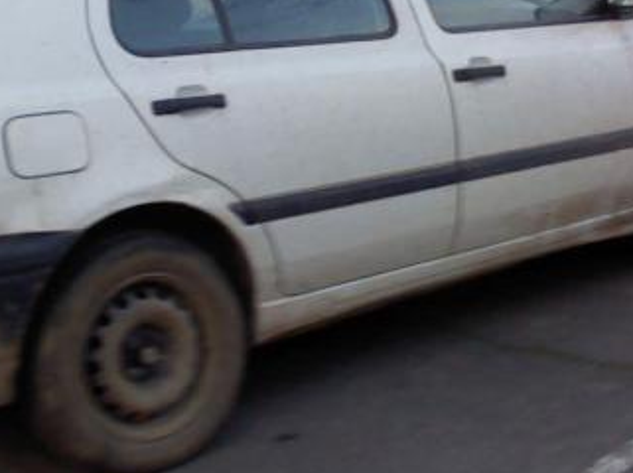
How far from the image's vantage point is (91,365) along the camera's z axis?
135 inches

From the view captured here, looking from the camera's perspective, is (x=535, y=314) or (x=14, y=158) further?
(x=535, y=314)

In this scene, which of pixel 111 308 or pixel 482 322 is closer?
pixel 111 308

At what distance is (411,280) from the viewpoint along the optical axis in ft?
13.6

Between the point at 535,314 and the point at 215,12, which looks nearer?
the point at 215,12

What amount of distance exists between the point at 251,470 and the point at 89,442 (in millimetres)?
495

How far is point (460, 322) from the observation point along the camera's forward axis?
15.9 ft

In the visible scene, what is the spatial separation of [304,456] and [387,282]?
69cm

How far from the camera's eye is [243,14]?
12.3 feet

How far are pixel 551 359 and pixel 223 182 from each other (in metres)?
1.51

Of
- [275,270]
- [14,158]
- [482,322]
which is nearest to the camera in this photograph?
[14,158]

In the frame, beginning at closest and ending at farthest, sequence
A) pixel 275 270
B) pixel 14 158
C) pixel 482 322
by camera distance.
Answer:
1. pixel 14 158
2. pixel 275 270
3. pixel 482 322

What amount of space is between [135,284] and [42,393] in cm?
39

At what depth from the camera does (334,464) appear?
363 centimetres

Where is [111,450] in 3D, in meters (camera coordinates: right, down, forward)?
(-0.58, 0.60, 3.45)

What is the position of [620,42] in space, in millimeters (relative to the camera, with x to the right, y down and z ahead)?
(1156, -742, 4708)

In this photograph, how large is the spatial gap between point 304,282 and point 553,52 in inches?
53.3

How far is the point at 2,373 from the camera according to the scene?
3.23 m

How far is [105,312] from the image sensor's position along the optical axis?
3.41 metres

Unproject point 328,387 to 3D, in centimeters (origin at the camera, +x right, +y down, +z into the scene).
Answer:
(4, 51, 425)

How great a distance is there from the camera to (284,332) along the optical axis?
153 inches

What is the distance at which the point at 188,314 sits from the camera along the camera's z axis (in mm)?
3588

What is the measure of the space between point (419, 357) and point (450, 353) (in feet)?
0.39
